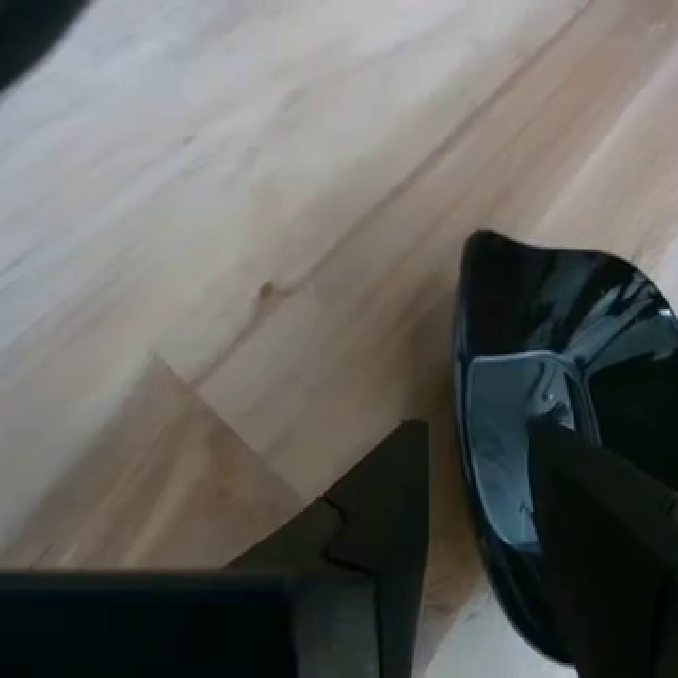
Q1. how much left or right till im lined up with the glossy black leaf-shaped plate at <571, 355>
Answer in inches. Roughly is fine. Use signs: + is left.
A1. -1

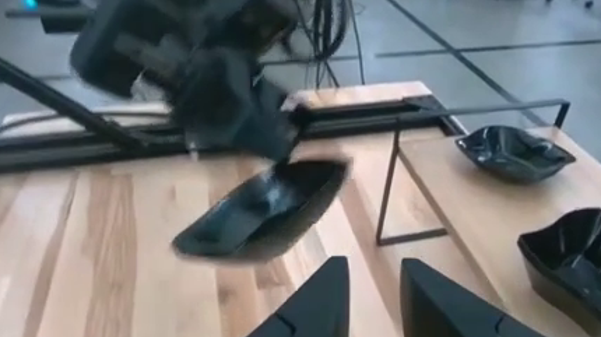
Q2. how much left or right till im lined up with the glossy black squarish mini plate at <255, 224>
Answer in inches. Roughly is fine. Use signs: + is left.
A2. 2

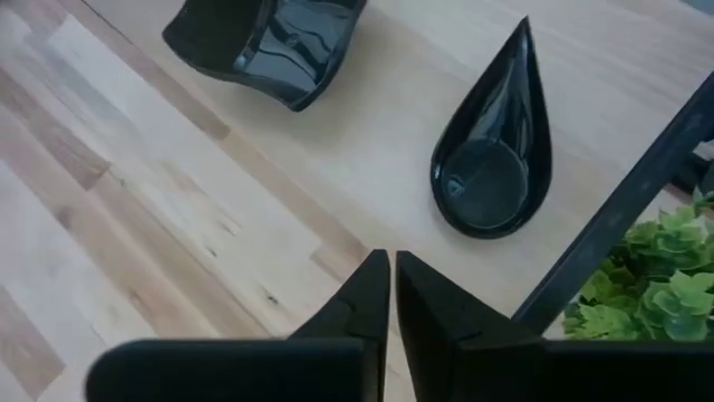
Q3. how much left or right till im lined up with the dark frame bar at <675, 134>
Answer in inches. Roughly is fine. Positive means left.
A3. -5

